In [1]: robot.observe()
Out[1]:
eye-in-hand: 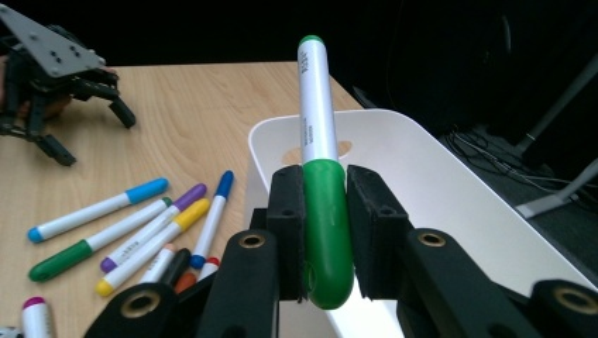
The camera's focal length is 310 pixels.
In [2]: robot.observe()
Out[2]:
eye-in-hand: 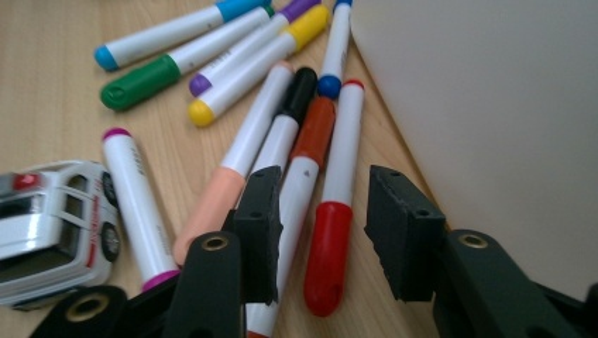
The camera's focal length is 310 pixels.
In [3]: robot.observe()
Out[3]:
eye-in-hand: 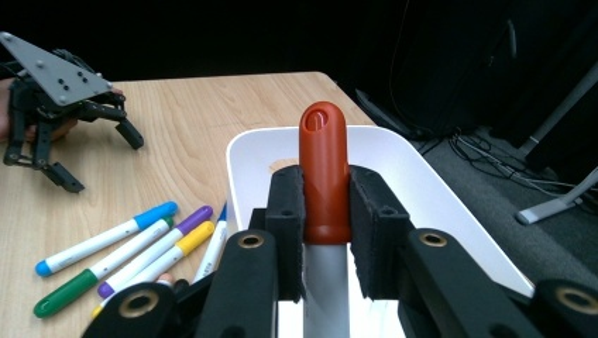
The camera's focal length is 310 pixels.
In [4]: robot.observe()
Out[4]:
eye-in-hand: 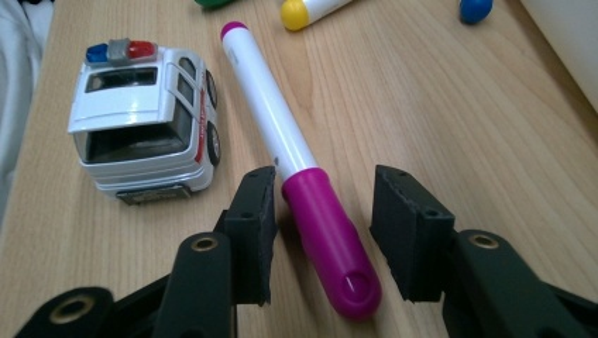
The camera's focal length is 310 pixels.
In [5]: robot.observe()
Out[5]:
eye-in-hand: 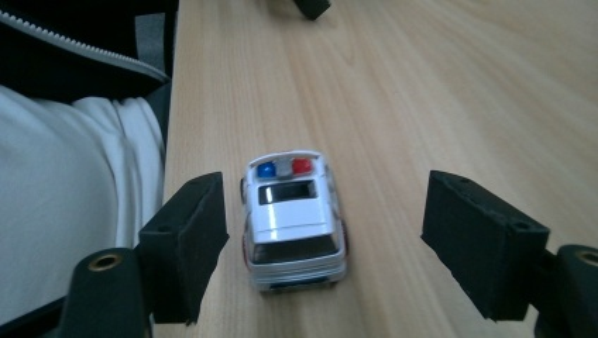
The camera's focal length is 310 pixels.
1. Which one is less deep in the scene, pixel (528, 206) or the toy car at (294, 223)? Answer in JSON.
{"result": "toy car at (294, 223)"}
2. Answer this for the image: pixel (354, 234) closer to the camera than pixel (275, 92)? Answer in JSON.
{"result": true}
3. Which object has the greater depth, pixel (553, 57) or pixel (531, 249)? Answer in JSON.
{"result": "pixel (553, 57)"}
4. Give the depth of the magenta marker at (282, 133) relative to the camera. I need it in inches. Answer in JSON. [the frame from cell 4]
{"result_in": 4.4}
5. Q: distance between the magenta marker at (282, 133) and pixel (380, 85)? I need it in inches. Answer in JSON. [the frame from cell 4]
{"result_in": 2.3}
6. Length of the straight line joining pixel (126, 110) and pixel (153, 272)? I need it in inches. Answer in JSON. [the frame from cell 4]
{"result_in": 2.1}
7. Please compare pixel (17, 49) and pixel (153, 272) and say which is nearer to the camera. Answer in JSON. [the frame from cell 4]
{"result": "pixel (153, 272)"}
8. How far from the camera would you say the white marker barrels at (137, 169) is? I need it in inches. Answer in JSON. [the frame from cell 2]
{"result_in": 5.9}
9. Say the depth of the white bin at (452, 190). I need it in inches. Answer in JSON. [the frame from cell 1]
{"result_in": 10.6}
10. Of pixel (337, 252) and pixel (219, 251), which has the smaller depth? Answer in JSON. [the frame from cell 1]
{"result": "pixel (337, 252)"}
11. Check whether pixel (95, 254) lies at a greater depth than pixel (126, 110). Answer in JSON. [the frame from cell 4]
{"result": true}
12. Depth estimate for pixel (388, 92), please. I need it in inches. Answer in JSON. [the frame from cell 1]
{"result_in": 66.0}
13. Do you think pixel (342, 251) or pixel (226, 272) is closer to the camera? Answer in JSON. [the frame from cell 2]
{"result": "pixel (226, 272)"}
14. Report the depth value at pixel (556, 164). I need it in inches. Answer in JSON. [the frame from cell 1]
{"result_in": 68.5}
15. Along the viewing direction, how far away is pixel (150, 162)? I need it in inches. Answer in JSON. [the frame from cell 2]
{"result_in": 6.6}
